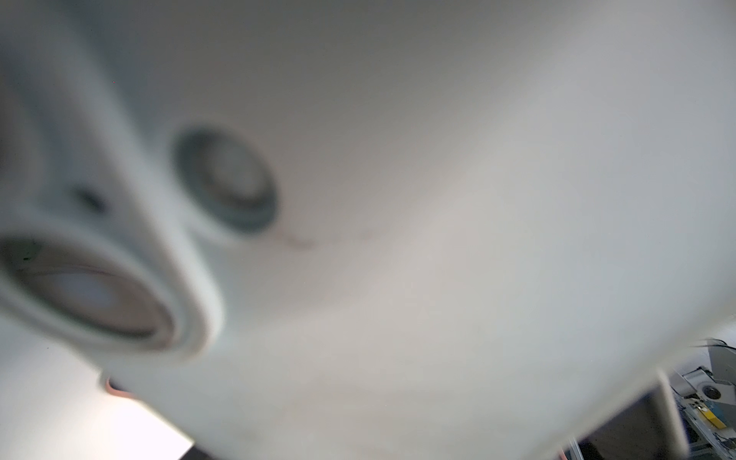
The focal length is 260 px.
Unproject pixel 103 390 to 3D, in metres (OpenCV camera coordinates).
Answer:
(-0.245, 0.128, 0.245)

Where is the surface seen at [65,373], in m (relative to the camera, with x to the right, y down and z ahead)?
(-0.272, 0.109, 0.237)

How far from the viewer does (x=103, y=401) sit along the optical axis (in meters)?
0.240

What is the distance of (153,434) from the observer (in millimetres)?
247

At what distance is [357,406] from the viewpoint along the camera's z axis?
3.54 inches

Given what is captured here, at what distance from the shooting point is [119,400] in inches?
9.73

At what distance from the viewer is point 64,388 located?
0.231 m

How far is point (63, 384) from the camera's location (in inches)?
9.14

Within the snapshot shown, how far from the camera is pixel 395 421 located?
9.3 cm

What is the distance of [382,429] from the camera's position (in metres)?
0.073

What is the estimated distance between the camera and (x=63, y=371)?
0.778 ft

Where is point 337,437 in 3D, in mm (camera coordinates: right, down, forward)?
(-9, 75, 108)
